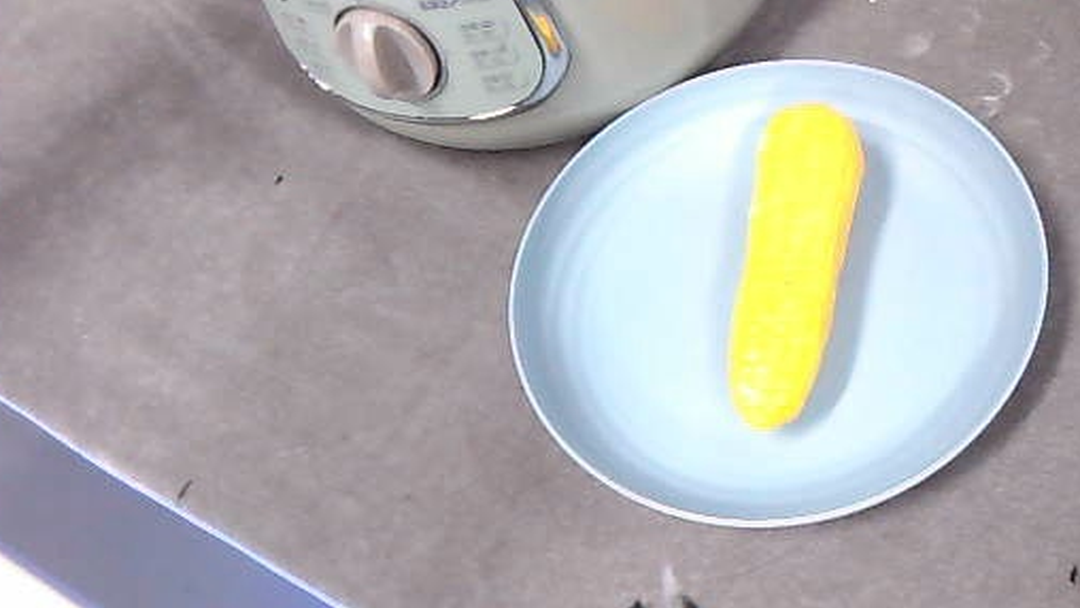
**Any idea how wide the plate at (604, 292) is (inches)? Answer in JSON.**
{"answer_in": 7.8}

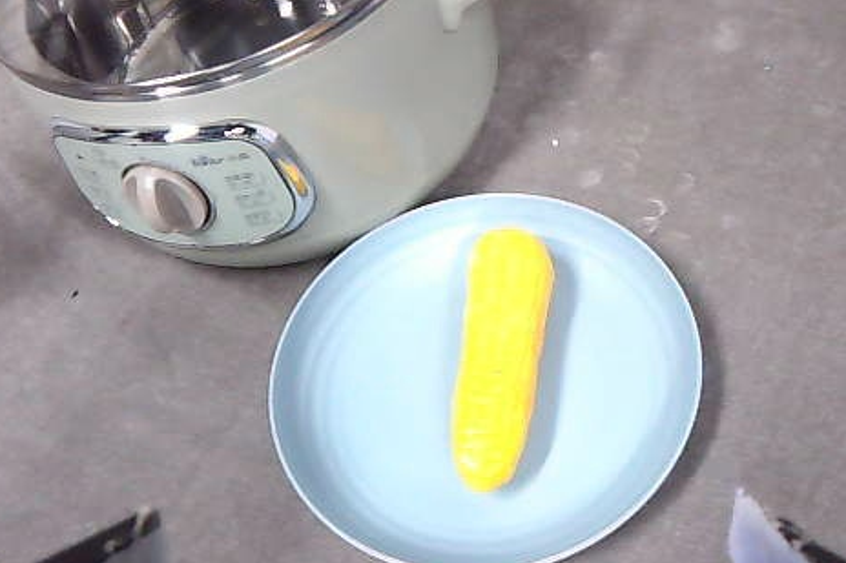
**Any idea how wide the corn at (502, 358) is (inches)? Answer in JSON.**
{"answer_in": 1.4}

